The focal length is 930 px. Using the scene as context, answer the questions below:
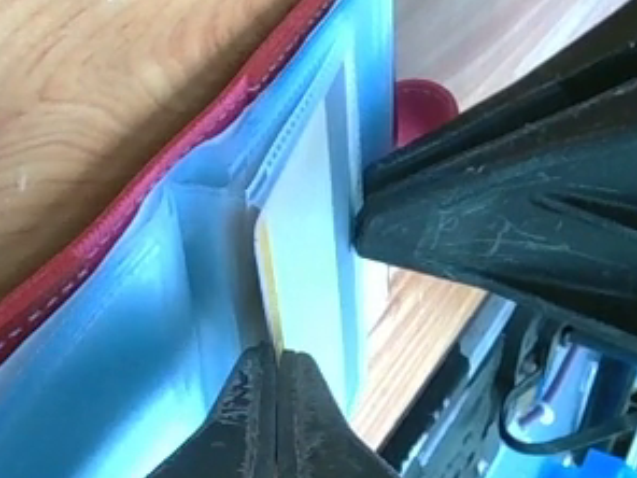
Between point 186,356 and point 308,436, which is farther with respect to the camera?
point 186,356

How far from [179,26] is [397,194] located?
0.062 metres

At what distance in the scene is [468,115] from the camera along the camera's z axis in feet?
0.617

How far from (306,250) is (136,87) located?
48 millimetres

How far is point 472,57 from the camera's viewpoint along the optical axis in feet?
0.881

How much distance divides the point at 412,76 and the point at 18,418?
0.142 m

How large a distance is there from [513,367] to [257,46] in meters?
0.322

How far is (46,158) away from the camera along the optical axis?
11.9 centimetres

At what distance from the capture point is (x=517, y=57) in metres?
0.315

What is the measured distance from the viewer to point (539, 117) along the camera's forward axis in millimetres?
186

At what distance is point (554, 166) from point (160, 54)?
0.076m

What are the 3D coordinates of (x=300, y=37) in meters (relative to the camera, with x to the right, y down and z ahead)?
(-0.003, -0.034, 0.160)

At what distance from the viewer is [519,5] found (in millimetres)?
297

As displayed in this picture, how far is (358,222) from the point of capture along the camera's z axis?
0.186m

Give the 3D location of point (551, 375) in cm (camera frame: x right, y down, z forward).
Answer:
(12.5, 7.4, 50.2)

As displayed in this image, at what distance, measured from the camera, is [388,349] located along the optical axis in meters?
0.280

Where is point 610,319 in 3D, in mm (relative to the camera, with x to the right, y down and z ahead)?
(59, 16, 190)

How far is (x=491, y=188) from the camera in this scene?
174 millimetres

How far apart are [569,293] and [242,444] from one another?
109mm
